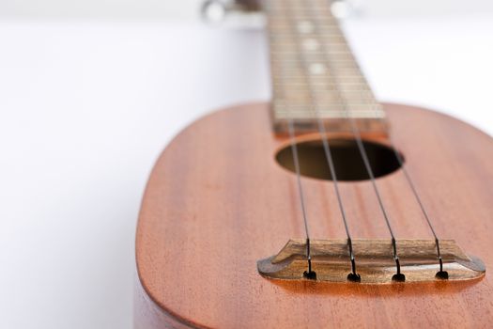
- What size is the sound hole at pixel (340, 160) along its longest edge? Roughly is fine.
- 6 centimetres
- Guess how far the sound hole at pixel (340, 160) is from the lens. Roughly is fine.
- 56 centimetres
